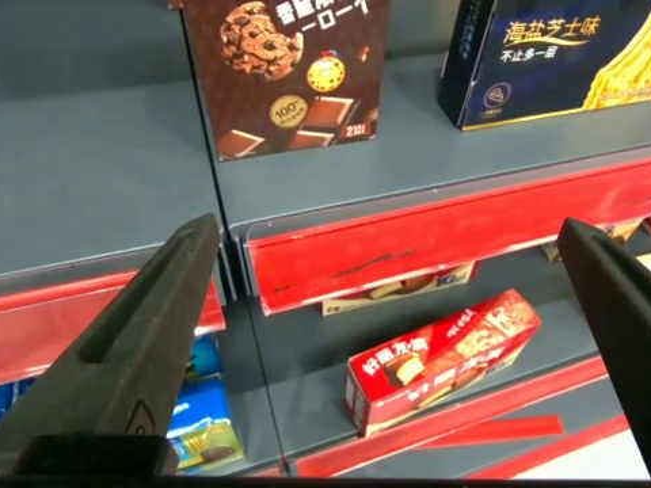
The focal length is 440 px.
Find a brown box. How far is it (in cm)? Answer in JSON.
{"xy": [288, 53], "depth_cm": 18.7}
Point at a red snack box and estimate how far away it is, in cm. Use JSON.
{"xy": [406, 373], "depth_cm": 46.3}
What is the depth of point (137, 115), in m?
0.24
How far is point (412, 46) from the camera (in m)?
0.29
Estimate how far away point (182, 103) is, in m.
0.24
